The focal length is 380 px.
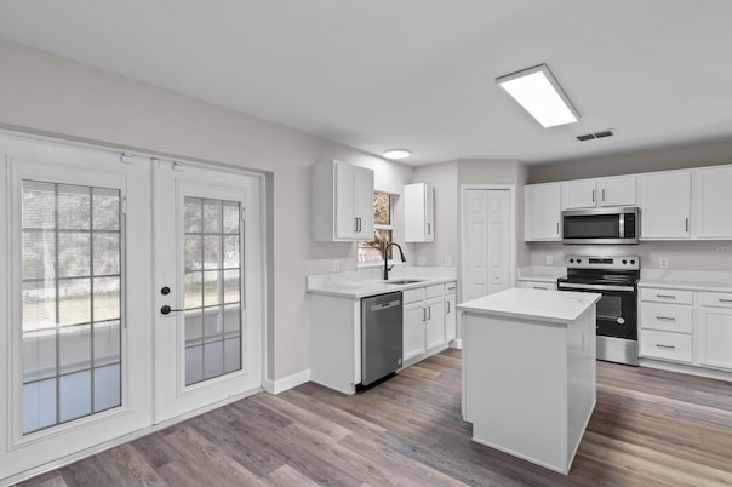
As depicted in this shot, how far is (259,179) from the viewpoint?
3499mm

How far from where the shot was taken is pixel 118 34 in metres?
2.04

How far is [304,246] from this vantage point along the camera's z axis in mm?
3723

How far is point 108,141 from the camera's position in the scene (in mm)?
2450

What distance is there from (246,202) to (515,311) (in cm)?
241

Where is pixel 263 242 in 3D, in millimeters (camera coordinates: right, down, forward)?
(-946, -4, 3496)

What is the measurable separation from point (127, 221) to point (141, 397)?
127 cm

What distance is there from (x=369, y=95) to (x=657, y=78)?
1973 millimetres

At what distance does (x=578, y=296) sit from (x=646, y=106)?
5.40 feet

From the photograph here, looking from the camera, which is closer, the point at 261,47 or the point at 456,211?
the point at 261,47

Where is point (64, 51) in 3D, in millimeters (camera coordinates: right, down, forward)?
(-1735, -1106, 2204)

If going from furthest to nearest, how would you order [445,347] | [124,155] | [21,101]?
[445,347] > [124,155] > [21,101]

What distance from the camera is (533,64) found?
7.72 ft

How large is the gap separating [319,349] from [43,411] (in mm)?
2021

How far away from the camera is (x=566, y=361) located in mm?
2134

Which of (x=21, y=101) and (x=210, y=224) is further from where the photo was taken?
(x=210, y=224)

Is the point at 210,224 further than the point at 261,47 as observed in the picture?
Yes

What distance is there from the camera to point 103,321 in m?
2.55

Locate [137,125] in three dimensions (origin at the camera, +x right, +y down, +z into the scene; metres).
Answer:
(-1.55, -0.80, 2.58)

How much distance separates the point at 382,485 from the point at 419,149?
3413 mm

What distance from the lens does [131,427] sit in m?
2.66

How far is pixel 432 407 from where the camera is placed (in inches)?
121

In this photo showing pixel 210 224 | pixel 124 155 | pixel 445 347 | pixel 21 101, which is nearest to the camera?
pixel 21 101
